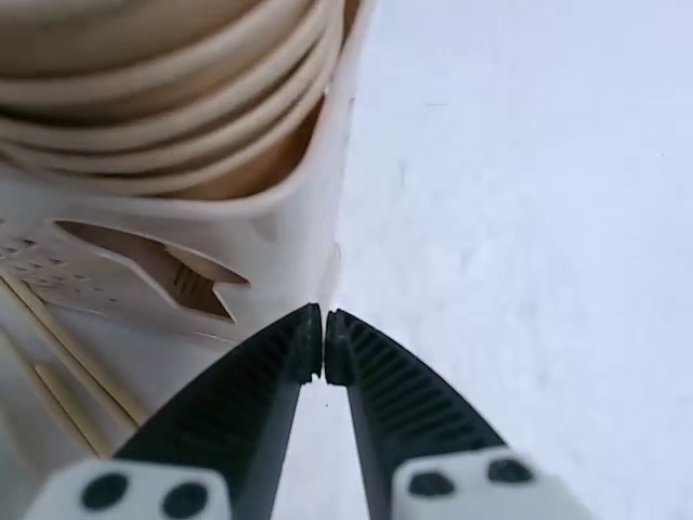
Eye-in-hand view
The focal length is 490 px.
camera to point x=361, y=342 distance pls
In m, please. 0.122 m
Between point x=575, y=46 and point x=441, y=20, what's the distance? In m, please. 0.095 m
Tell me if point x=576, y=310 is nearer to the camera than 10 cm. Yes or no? no
